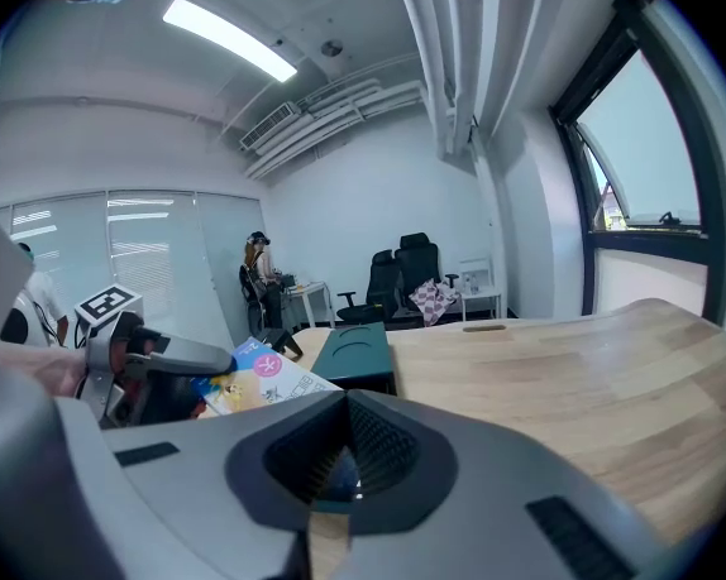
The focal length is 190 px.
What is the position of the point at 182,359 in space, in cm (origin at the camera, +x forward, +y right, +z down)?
(12.1, -15.9, 6.1)

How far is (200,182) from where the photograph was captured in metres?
1.921

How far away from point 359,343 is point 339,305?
250.5 centimetres

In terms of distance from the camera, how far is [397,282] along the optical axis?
7.125 ft

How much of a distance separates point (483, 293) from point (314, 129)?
9.186 feet

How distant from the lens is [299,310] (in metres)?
3.300

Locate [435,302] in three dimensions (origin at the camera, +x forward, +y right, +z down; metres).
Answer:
(1.845, 0.723, 0.122)

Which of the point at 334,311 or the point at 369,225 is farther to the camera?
the point at 334,311

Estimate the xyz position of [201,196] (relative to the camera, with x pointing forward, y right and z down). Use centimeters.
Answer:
(195.7, -216.9, -131.5)

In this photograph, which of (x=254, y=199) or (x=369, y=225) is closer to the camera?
(x=369, y=225)

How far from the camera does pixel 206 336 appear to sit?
1.962m

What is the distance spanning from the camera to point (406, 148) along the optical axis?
2.128 m

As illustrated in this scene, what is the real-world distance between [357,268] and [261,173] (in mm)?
2201

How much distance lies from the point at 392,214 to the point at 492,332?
2.200 meters

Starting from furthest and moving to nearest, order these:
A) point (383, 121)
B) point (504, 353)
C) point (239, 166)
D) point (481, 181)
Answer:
1. point (239, 166)
2. point (383, 121)
3. point (481, 181)
4. point (504, 353)

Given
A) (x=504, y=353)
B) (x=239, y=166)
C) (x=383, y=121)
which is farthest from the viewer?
(x=239, y=166)

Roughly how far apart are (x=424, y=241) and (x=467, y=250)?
529 millimetres

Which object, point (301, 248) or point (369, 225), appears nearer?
point (369, 225)

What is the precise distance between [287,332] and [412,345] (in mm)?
356

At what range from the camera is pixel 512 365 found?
0.309 m

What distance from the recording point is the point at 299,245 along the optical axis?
294.5 centimetres

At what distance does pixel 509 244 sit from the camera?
175.9 centimetres

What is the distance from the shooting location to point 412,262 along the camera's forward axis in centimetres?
225.0
